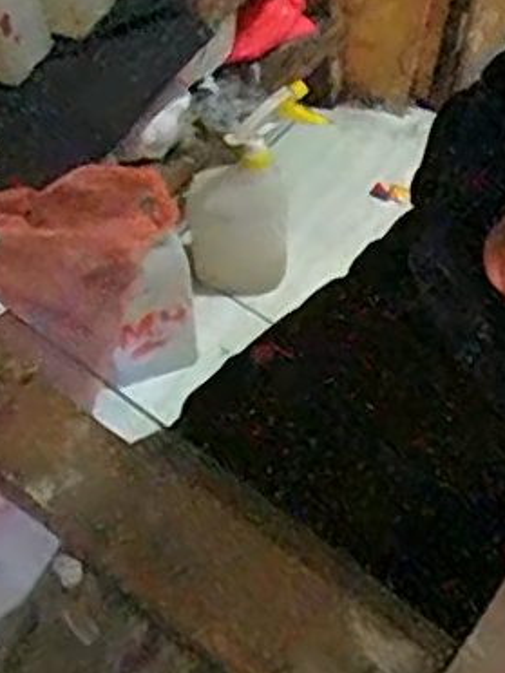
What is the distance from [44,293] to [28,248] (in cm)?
5.1

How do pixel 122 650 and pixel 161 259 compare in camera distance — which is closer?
pixel 122 650

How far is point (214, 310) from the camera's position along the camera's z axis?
1124mm

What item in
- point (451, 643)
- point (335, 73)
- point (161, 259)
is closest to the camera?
point (451, 643)

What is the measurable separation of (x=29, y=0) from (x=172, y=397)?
1.553 ft

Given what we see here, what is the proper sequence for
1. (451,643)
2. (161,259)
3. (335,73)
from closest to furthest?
(451,643)
(161,259)
(335,73)

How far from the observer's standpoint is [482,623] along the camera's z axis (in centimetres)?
31.9

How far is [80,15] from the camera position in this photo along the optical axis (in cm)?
84.4

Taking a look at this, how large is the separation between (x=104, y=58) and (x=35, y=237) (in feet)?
0.723

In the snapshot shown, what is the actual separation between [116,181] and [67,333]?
0.134 m

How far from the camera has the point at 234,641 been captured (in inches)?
13.17

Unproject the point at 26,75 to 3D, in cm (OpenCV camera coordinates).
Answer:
(-19.5, -22.5, 83.6)

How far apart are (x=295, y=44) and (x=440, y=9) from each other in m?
0.169

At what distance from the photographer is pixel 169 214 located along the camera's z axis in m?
0.857

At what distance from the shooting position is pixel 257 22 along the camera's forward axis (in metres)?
1.108

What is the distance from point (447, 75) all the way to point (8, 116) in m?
0.591

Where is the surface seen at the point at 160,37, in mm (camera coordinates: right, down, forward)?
(-87, -282, 920)

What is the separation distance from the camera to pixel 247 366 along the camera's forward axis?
0.406 m

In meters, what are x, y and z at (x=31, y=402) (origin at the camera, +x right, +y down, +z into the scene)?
(-0.083, 0.024, 0.375)

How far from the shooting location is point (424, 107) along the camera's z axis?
4.099 ft

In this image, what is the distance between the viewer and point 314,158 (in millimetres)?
1210

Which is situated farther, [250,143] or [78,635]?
[250,143]
